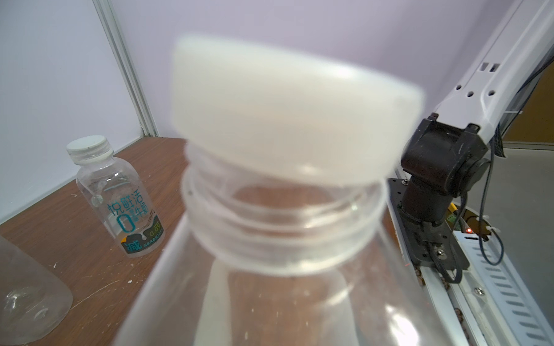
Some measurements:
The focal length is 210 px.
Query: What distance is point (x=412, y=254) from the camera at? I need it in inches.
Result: about 11.2 in
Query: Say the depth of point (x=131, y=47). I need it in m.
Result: about 0.567 m
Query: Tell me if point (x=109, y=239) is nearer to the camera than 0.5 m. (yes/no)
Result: yes
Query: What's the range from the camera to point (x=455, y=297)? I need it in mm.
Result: about 248 mm
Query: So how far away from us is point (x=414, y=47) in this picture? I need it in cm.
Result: about 47.1 cm
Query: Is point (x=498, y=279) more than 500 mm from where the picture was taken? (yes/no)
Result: no
